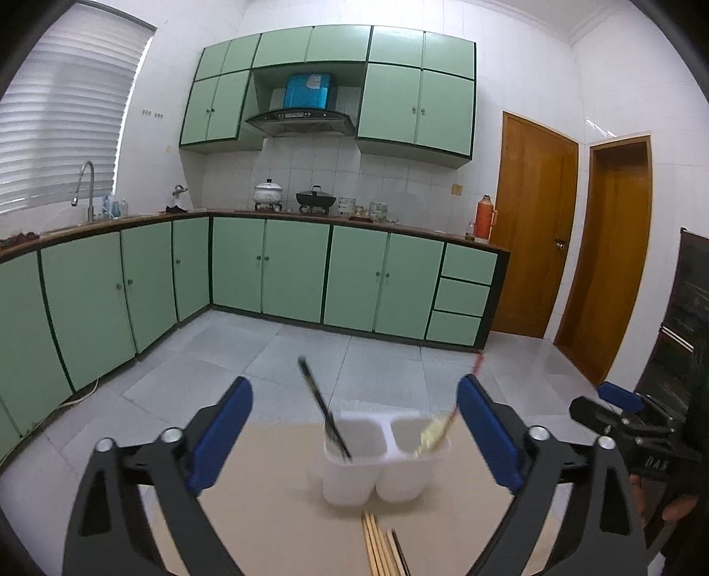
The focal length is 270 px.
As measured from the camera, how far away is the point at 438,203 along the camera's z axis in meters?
2.029

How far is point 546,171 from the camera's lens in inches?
69.35

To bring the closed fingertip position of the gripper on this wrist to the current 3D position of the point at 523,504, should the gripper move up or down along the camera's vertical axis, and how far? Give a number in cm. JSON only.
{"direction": "down", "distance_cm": 1.8}

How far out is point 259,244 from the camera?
1.778 metres

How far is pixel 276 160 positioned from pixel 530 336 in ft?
9.473

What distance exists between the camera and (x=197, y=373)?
122.8cm

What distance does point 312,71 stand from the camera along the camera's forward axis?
4.906ft

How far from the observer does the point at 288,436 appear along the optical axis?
404 mm

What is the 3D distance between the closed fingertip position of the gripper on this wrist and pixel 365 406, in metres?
1.190

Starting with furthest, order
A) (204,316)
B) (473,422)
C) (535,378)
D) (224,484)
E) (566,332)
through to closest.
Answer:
(566,332), (204,316), (535,378), (224,484), (473,422)

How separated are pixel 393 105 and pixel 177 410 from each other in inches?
83.48

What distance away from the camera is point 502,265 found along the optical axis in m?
1.605

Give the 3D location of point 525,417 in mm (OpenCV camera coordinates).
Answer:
(933, 633, 1170)

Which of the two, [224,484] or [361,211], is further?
[361,211]

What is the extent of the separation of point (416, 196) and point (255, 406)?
1.876m

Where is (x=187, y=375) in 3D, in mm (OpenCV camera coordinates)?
(-870, 388, 1187)

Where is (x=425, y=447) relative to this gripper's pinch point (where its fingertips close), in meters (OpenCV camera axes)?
(0.092, 0.154, 0.177)

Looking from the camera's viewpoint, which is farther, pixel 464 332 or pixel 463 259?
pixel 464 332

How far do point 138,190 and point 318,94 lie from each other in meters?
1.532

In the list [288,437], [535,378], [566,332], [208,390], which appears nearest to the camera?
[288,437]

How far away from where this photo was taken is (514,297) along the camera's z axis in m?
2.178

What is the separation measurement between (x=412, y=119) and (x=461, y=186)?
2.438ft

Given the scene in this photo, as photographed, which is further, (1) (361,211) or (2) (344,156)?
(2) (344,156)

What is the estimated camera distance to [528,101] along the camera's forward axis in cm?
156.0

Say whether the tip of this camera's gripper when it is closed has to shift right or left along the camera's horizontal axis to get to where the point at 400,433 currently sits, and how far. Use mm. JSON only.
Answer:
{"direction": "right", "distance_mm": 60}

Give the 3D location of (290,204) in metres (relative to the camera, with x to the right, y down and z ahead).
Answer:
(-0.544, -0.827, 2.175)

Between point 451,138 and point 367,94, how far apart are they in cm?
63.5
